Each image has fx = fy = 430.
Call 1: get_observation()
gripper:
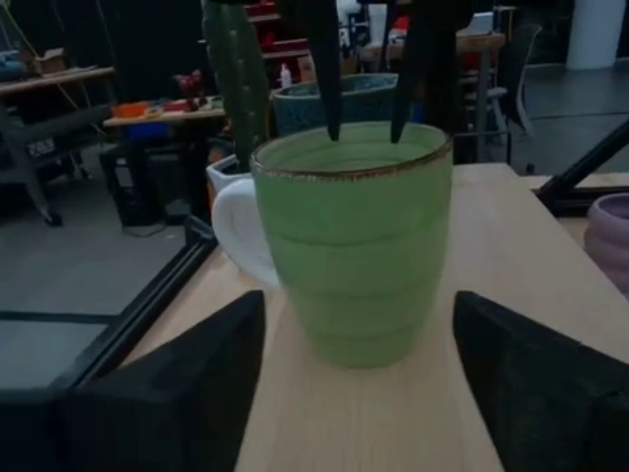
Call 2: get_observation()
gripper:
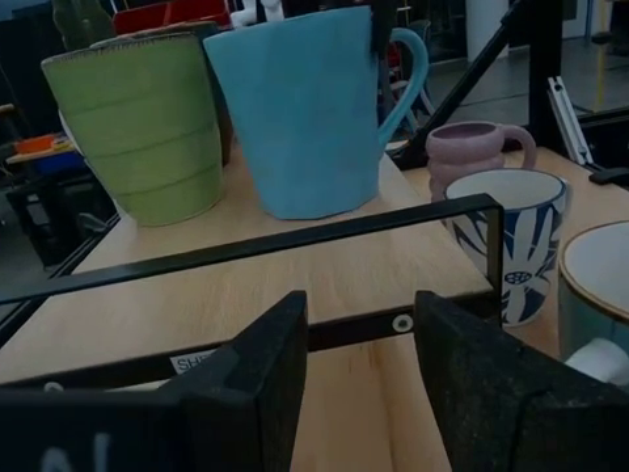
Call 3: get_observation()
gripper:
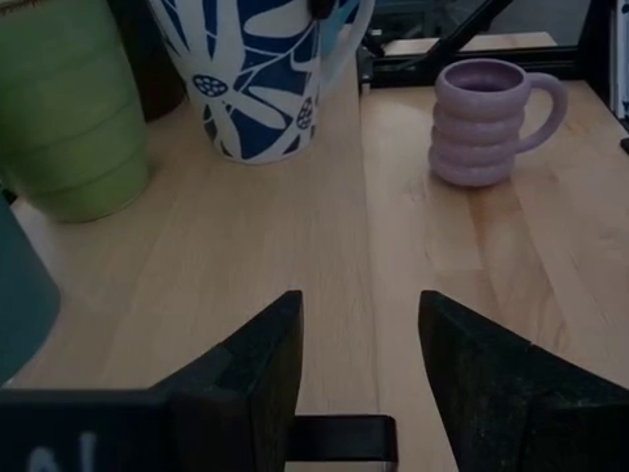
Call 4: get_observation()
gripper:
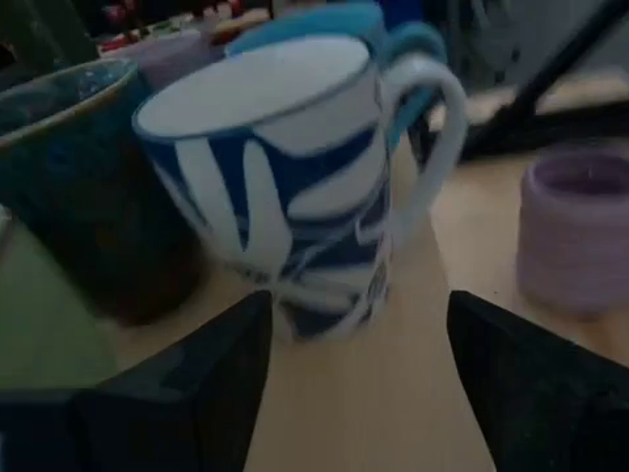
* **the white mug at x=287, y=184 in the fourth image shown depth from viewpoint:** 0.12 m
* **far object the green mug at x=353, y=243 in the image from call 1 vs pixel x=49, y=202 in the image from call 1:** Pixel x=49, y=202 in the image from call 1
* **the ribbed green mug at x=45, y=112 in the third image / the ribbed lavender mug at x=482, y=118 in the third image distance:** 0.33 m
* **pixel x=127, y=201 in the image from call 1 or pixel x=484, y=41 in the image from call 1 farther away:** Pixel x=127, y=201 in the image from call 1
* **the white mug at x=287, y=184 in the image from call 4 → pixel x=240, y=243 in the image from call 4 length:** 0.03 m
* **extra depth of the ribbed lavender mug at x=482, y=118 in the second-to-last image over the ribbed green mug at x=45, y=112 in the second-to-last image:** 0.20 m
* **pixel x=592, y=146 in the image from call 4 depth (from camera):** 0.49 m
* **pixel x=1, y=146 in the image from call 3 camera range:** 0.18 m
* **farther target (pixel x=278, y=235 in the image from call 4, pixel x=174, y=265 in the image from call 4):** Pixel x=174, y=265 in the image from call 4
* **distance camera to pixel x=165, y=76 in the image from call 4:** 0.24 m
